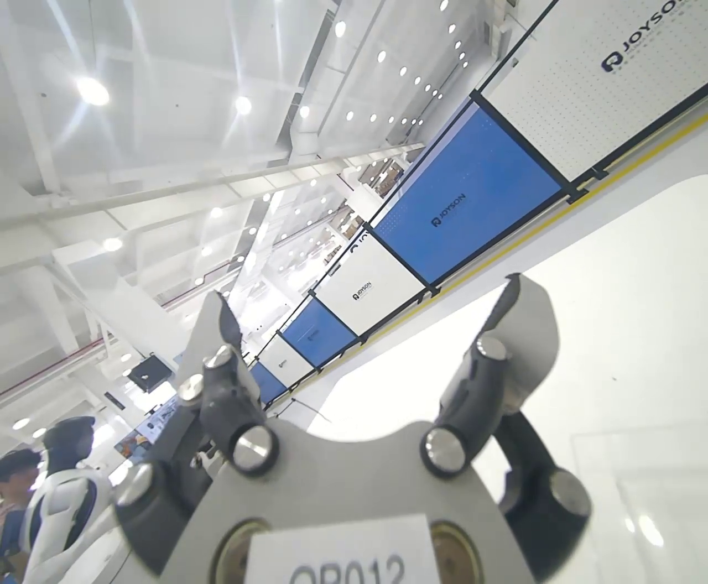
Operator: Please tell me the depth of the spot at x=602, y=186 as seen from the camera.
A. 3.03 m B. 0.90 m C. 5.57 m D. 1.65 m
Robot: D.
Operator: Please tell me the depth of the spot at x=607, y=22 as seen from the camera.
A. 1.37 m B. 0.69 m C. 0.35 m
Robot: A.
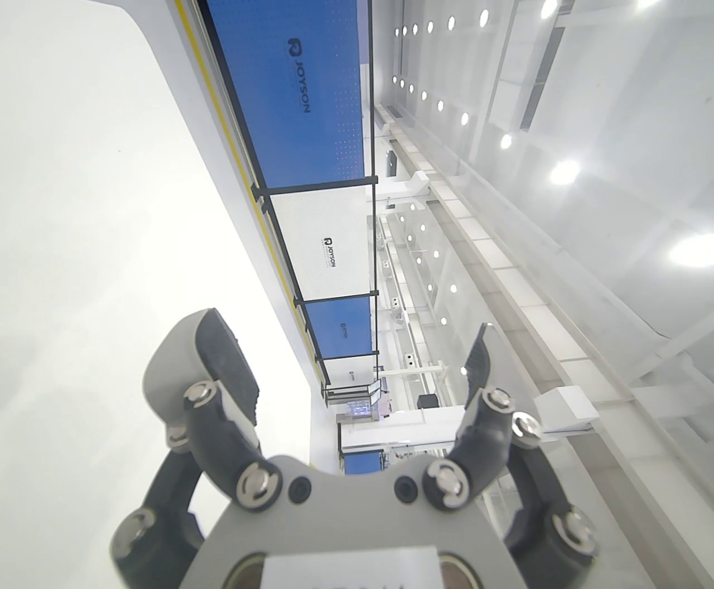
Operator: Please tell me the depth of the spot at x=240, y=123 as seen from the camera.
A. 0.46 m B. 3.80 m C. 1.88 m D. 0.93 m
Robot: C.
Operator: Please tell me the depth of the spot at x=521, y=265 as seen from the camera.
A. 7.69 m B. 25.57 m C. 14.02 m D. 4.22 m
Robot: D.
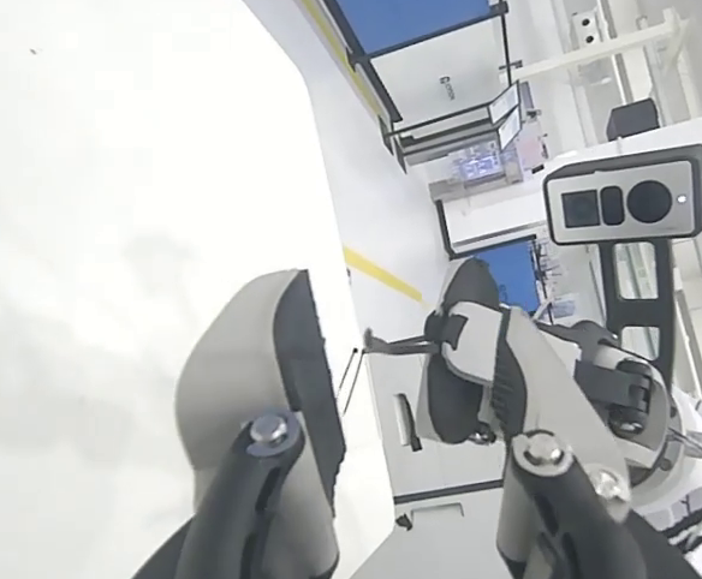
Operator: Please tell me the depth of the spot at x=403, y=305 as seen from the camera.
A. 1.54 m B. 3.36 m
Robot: B.
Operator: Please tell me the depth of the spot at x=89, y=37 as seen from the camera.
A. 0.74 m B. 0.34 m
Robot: B.
